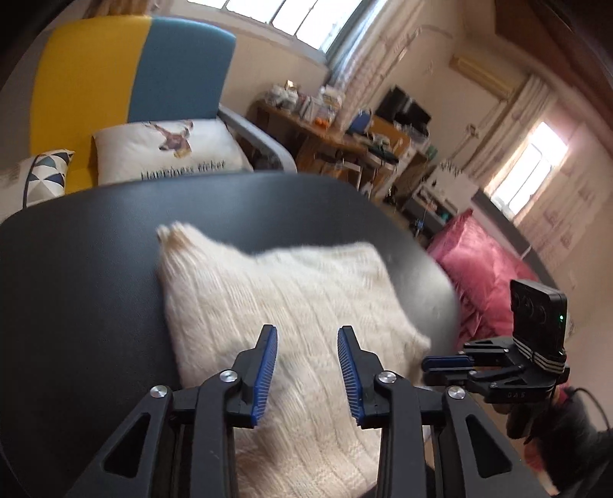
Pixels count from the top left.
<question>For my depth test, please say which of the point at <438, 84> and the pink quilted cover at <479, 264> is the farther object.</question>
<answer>the point at <438, 84></answer>
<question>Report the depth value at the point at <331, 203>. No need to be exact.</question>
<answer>about 0.54 m</answer>
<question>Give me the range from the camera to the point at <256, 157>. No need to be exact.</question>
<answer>about 0.77 m</answer>
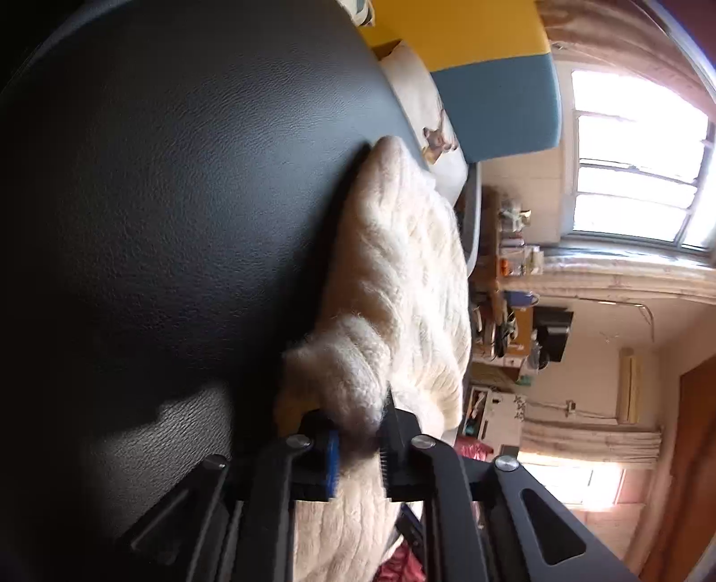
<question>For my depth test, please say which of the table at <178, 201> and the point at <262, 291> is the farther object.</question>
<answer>the point at <262, 291></answer>
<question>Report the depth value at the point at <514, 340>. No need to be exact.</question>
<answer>about 1.98 m</answer>
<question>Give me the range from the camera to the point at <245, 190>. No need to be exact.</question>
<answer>about 0.12 m</answer>
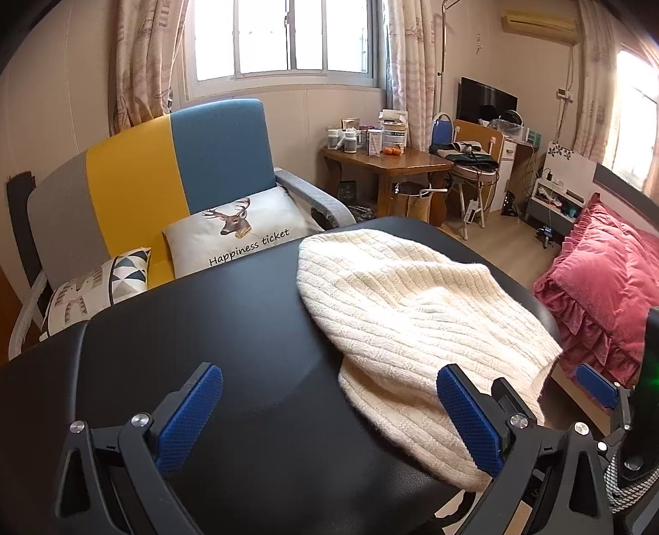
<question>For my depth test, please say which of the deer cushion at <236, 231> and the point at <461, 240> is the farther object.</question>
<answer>the point at <461, 240></answer>
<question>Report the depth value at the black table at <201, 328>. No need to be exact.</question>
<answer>about 0.39 m</answer>
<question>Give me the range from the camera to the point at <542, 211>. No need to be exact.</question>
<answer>about 1.74 m</answer>
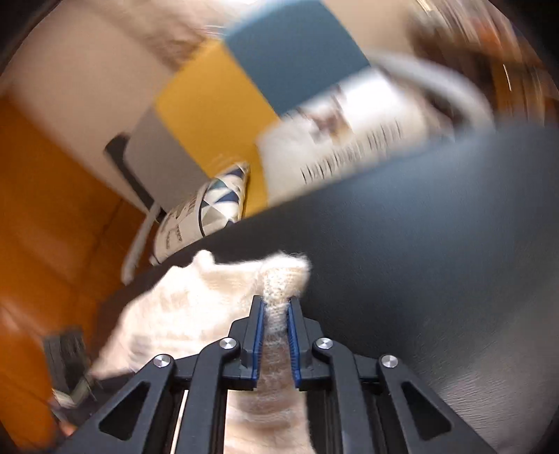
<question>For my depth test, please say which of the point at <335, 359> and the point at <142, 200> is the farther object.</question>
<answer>the point at <142, 200></answer>
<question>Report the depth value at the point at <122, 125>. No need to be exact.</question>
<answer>about 0.88 m</answer>
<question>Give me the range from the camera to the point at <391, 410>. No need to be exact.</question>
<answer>about 0.05 m</answer>
